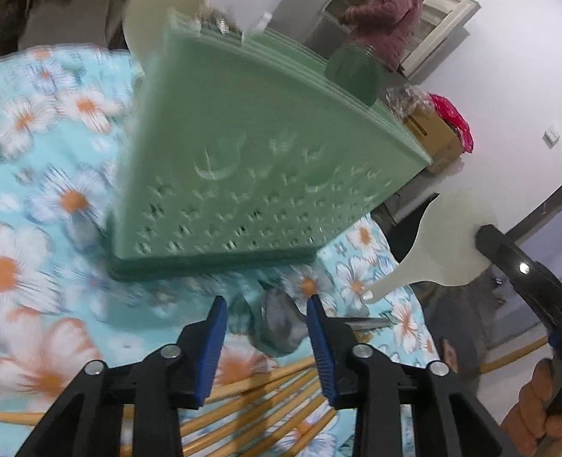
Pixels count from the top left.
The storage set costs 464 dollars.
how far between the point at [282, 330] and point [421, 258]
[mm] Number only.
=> 114
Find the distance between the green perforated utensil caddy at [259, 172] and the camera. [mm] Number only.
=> 109
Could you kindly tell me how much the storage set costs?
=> 464 dollars
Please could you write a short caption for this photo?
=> Gripper above utensils on floral fabric
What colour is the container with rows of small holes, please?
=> Green
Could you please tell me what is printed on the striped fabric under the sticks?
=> It's floral, not striped.
